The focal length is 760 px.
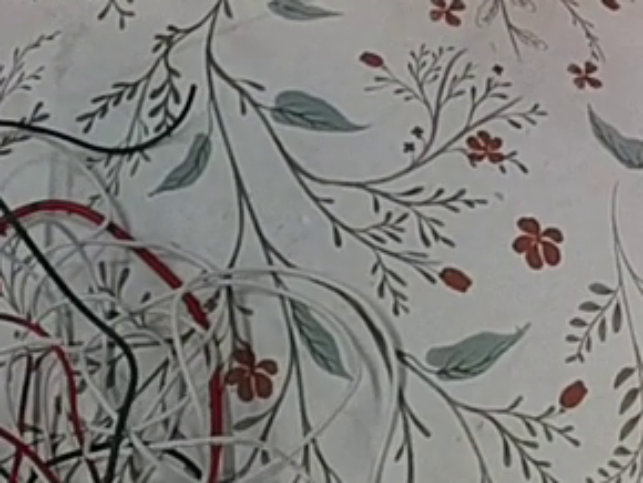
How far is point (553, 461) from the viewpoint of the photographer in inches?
7.97

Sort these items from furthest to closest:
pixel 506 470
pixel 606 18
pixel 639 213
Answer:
pixel 606 18 > pixel 639 213 > pixel 506 470

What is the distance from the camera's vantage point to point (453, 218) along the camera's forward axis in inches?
9.11

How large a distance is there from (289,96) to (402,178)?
48 millimetres

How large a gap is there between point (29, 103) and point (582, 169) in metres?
0.191

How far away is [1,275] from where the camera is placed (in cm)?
22.8

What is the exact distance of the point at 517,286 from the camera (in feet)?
0.731

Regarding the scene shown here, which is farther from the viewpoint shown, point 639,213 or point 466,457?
point 639,213

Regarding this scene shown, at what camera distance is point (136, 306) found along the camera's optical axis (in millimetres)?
222

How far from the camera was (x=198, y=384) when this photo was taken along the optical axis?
21.3 cm

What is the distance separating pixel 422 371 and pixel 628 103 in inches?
4.75

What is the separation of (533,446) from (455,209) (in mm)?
76

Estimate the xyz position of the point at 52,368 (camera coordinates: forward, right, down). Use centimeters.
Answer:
(21.6, -8.1, 3.8)

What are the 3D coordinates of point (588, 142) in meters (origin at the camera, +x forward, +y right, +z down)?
(0.241, 0.089, -0.033)

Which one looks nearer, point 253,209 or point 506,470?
point 506,470

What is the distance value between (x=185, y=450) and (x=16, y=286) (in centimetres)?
7.6

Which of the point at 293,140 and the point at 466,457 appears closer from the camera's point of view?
the point at 466,457

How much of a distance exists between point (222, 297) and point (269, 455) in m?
0.049

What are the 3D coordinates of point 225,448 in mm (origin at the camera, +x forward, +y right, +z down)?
(206, -27, 58)

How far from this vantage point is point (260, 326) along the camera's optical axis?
22.0cm

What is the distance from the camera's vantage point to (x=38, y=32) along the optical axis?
10.46 inches

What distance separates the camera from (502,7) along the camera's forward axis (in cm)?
26.4

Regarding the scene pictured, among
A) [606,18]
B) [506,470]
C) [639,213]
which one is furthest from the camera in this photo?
[606,18]
